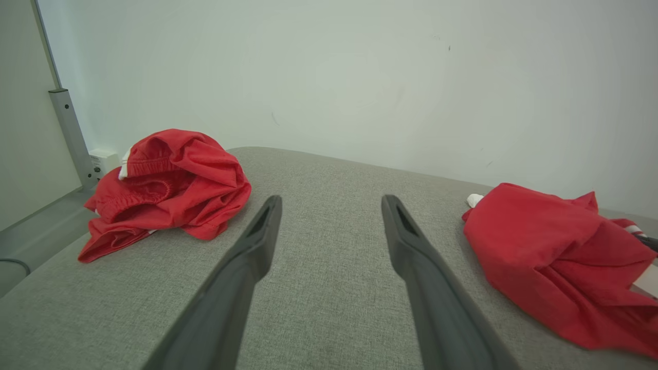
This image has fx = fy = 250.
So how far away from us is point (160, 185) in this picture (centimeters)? 27.5 cm.
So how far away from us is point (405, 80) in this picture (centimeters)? 57.2 cm.
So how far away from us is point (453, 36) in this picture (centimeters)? 52.4 cm.
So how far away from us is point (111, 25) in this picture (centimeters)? 63.7 cm.
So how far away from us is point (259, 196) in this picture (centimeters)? 33.8 cm.
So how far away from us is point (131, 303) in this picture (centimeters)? 20.4 cm.
